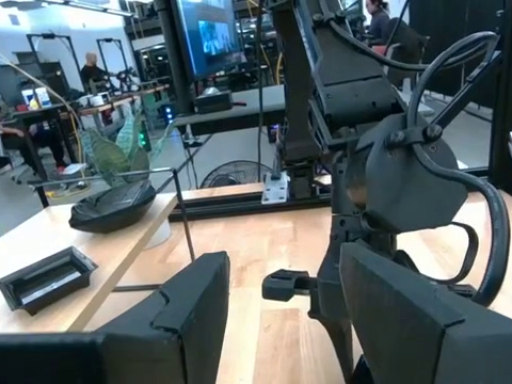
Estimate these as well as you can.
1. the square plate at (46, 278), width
32mm.
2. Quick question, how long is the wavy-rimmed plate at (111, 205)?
90mm.
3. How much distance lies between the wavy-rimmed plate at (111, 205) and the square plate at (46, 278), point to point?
114mm.
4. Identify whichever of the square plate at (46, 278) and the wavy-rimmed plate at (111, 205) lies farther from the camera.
The wavy-rimmed plate.
